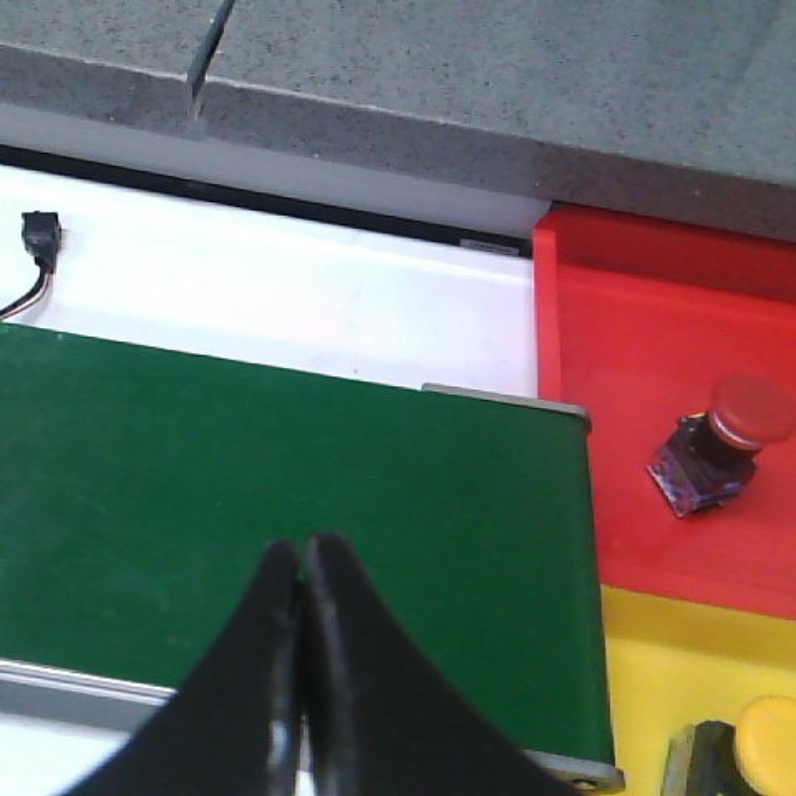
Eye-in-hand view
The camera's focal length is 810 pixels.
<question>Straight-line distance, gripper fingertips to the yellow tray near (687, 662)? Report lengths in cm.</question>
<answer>33.0 centimetres.</answer>
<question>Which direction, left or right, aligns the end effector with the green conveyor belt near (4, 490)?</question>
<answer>Left.</answer>
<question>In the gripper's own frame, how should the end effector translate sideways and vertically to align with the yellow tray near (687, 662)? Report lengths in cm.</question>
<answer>Right 17.3 centimetres, down 18.4 centimetres.</answer>
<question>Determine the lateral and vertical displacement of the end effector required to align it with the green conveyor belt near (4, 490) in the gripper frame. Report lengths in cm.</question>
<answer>Left 12.2 centimetres, down 8.6 centimetres.</answer>
